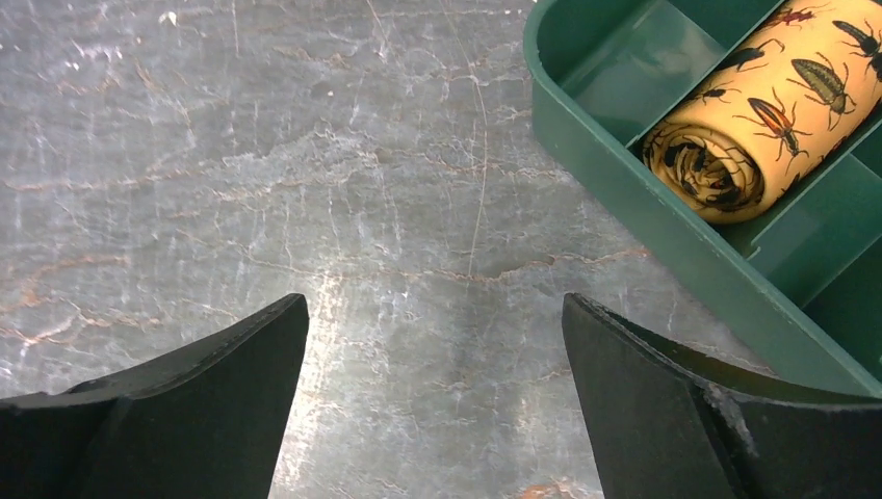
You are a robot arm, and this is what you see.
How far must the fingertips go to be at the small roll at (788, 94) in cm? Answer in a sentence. Right now, the small roll at (788, 94) is 15 cm from the gripper tips.
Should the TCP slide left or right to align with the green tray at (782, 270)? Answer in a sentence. With respect to the fingers, the green tray at (782, 270) is located on the right.
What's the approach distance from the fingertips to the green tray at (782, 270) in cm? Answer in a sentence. In the gripper's forward direction, the gap from the tips to the green tray at (782, 270) measures 6 cm.
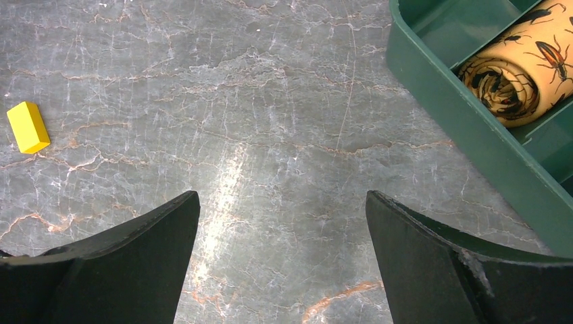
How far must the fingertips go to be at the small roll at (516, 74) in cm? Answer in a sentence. Right now, the small roll at (516, 74) is 16 cm from the gripper tips.
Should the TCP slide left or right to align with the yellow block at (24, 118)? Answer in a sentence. With respect to the fingers, the yellow block at (24, 118) is located on the left.
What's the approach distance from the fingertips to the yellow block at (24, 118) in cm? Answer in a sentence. In the gripper's forward direction, the gap from the tips to the yellow block at (24, 118) measures 15 cm.
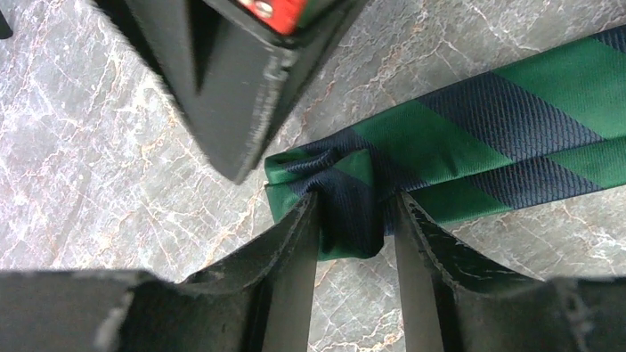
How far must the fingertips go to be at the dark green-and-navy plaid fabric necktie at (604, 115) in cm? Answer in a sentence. Right now, the dark green-and-navy plaid fabric necktie at (604, 115) is 9 cm from the gripper tips.
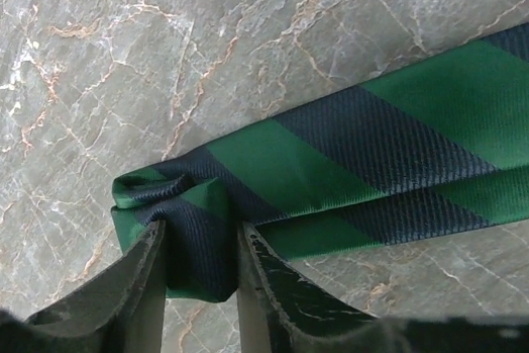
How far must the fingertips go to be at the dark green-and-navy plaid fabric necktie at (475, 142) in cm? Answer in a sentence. Right now, the dark green-and-navy plaid fabric necktie at (475, 142) is 8 cm from the gripper tips.
